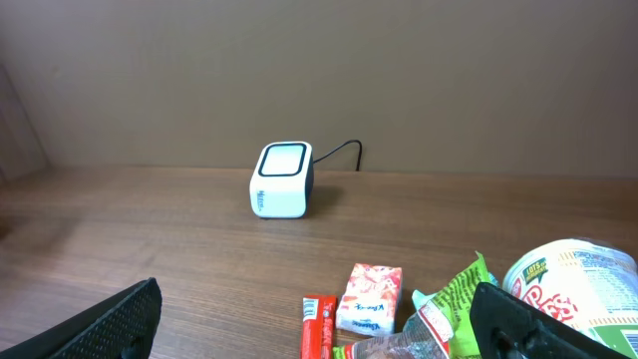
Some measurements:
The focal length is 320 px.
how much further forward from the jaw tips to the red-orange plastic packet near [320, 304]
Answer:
Around 172 mm.
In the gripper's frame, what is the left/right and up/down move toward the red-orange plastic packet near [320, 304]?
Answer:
Right 4 mm, down 180 mm.
